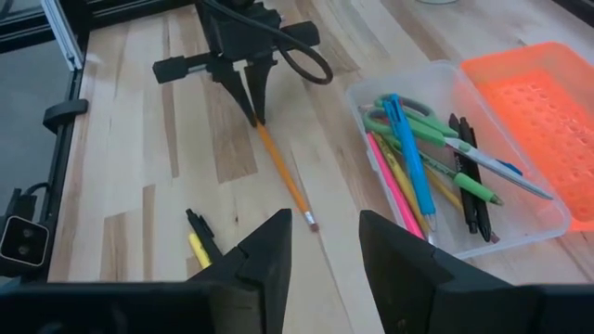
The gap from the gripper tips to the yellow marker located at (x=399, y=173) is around 217 millimeters.
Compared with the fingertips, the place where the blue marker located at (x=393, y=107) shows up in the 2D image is higher.
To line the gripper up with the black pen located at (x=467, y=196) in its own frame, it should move 144 millimeters to the right and 63 millimeters down.
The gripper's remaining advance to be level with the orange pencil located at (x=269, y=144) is 253 millimeters.
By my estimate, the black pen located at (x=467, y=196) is 276 millimeters from the camera.
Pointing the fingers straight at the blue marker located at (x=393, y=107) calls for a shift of 88 millimeters to the right and 7 millimeters up.
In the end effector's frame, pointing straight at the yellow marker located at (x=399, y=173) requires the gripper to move down.
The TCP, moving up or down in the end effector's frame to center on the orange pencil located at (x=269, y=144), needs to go 42 millimeters down.
